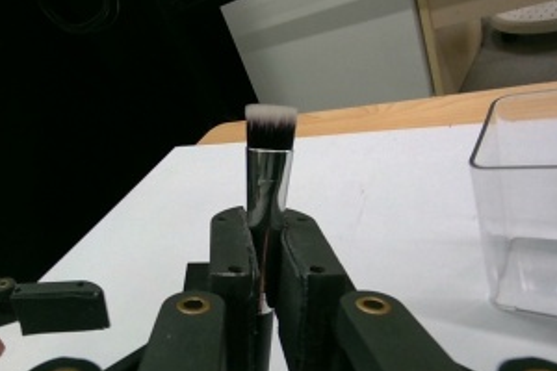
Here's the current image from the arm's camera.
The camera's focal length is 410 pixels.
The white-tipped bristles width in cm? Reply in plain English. The white-tipped bristles: about 1 cm.
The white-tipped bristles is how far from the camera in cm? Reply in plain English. The depth is 9 cm.
